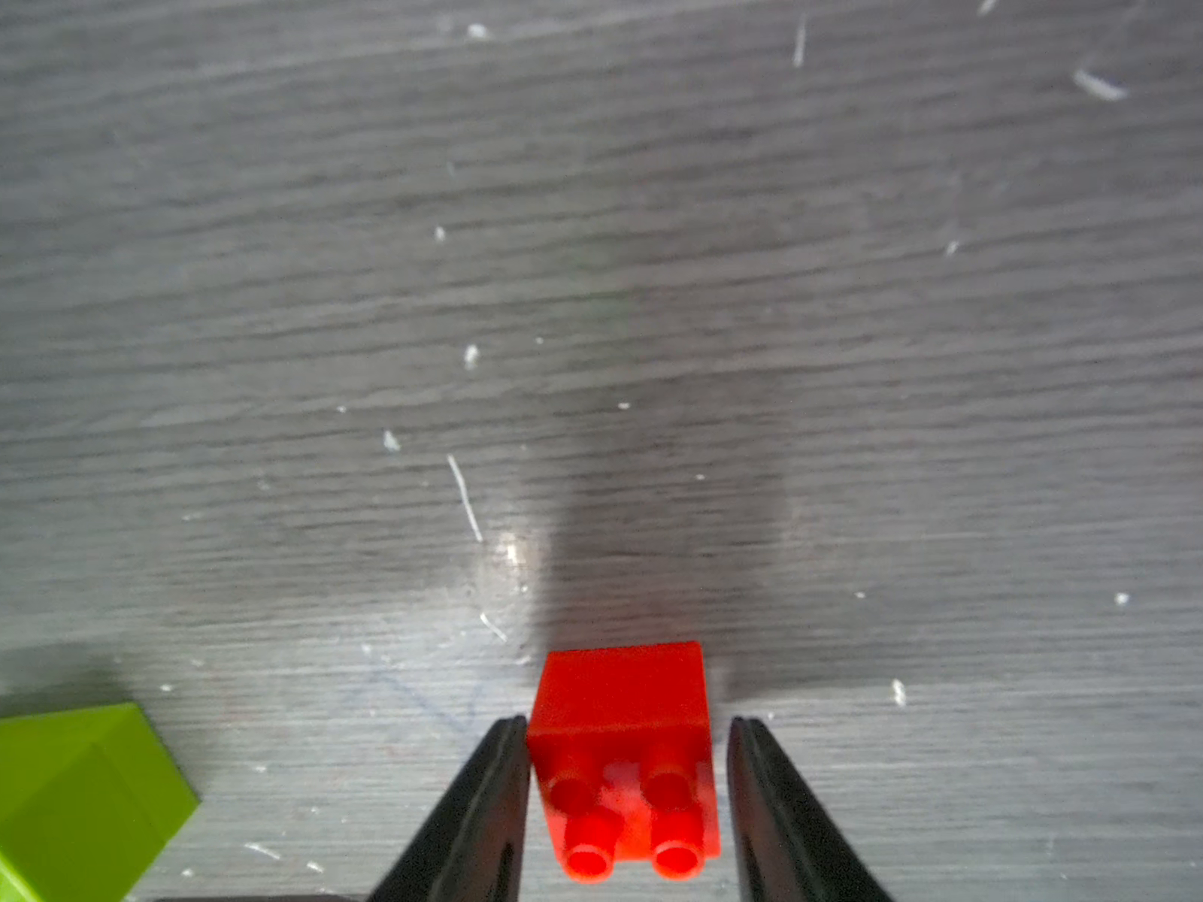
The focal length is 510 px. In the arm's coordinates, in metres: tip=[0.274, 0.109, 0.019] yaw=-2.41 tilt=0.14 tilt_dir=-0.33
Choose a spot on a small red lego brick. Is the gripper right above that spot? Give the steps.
Small red lego brick: at (617, 686)
Spot straight below the gripper: (648, 741)
Error right in the image ~ -0.006 m
Error up in the image ~ 0.013 m
Image right, in the arm's axes = (cos(yaw), sin(yaw)) = (cos(-2.41), sin(-2.41)) = (-0.744, -0.668)
Image up, in the arm's axes = (-sin(yaw), cos(yaw)) = (0.668, -0.744)
Move = error right * image right + error up * image up = -0.006 * (-0.744, -0.668) + 0.013 * (0.668, -0.744) = (0.013, -0.006) m
Goal = tip + move = (0.274, 0.109) + (0.013, -0.006) = (0.287, 0.103) m
Length of the move = sqrt(0.013**2 + (-0.006)**2) = 0.014 m
Lined up (within 0.02 m)? 0.014 < 0.02, so yes
